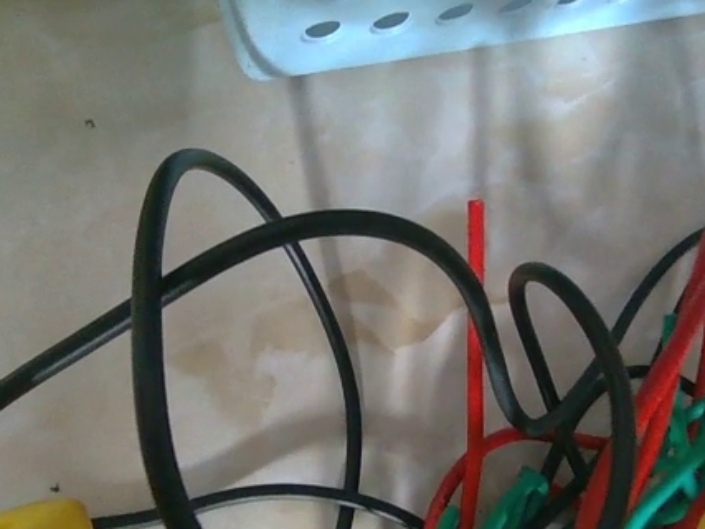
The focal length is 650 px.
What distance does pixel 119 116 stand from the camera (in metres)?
0.14

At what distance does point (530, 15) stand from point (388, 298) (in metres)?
0.07

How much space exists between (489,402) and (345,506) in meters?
0.04

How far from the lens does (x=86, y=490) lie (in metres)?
0.13

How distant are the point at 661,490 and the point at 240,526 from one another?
82mm

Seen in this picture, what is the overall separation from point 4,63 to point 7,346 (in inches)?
2.31

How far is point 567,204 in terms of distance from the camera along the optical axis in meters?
0.16

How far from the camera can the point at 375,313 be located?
0.14 meters

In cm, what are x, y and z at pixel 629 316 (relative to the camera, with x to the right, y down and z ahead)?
(6.8, 1.3, 15.6)

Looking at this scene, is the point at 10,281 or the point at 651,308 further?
the point at 651,308

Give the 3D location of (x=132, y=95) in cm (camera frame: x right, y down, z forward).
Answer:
(-4.7, -3.6, 14.4)

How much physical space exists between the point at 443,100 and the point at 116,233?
0.267 ft

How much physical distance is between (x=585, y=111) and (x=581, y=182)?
1.9 cm

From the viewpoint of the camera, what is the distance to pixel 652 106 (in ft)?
0.56

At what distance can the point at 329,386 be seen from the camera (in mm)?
140

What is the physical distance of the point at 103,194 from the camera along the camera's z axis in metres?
0.14

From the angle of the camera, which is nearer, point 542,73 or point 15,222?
point 15,222

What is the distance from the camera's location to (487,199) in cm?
15.7

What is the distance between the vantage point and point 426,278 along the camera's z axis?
14.9 cm

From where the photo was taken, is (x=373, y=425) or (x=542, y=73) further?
(x=542, y=73)

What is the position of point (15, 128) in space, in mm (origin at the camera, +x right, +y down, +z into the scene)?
(-69, -28, 138)
